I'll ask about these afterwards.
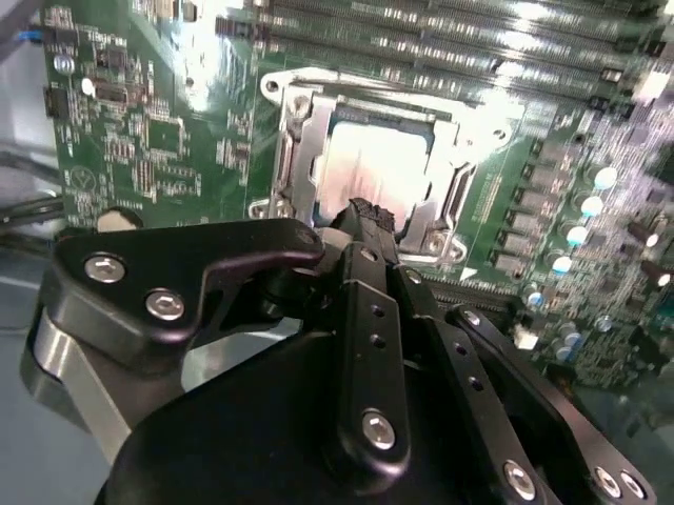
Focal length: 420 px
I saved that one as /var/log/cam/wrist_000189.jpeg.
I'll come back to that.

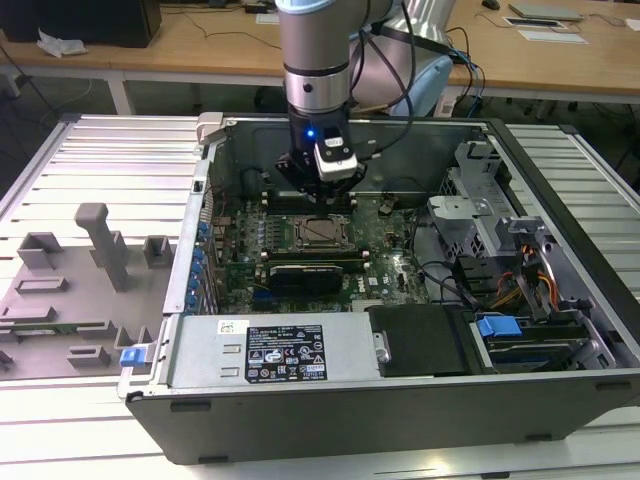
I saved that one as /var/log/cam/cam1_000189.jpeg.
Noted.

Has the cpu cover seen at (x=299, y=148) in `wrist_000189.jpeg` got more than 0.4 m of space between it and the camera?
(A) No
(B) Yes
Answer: A
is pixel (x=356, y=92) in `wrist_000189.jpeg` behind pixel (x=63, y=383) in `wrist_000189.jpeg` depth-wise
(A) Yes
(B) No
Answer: A
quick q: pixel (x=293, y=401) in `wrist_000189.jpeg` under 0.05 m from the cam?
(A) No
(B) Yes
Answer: A
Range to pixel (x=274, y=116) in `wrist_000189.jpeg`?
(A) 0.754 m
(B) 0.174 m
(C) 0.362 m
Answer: B
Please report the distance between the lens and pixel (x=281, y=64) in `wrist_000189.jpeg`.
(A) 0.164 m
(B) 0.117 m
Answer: A
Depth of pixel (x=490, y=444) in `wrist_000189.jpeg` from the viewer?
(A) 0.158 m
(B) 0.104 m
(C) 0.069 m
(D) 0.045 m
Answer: C
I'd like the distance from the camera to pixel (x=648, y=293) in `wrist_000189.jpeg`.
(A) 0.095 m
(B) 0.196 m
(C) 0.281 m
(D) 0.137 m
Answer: B
